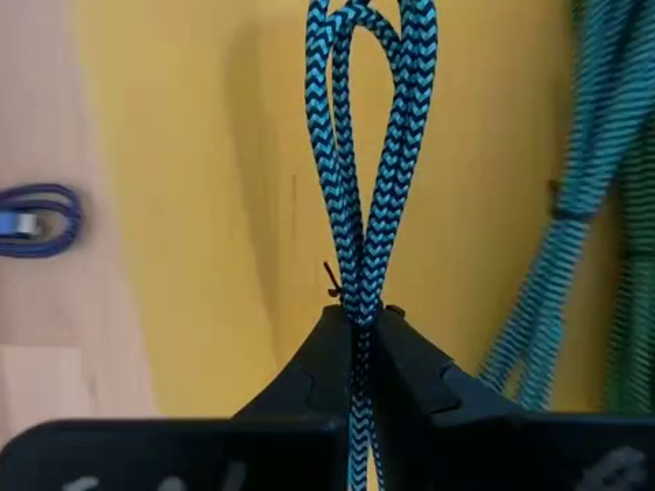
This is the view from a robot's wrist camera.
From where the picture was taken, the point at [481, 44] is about 6.0 in away.
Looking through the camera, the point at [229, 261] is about 7.0 in away.
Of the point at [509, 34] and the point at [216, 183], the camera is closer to the point at [509, 34].
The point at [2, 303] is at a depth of 7.9 in.
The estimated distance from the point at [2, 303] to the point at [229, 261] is 4.6 in.
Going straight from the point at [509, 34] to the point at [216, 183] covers 4.6 in.
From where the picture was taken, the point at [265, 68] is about 6.5 in away.
